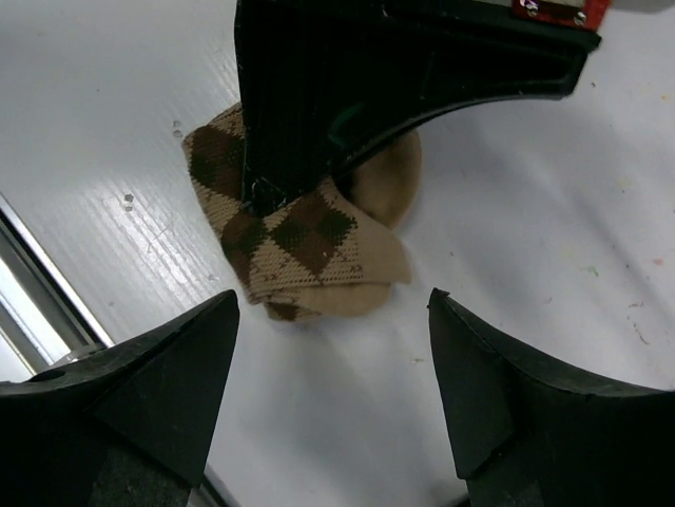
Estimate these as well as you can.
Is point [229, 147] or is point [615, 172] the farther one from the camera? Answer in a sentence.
Point [615, 172] is further away.

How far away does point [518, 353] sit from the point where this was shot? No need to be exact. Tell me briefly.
Looks like 4 inches.

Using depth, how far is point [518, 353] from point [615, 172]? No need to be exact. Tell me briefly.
~7 inches

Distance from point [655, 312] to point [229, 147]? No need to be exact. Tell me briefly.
Best guess: 9 inches.

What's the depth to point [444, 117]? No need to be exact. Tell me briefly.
About 9 inches from the camera.

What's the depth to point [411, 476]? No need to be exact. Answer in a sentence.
It's about 8 inches away.

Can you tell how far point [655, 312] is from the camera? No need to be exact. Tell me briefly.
Around 9 inches.

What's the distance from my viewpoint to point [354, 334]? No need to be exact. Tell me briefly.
8 inches or so.

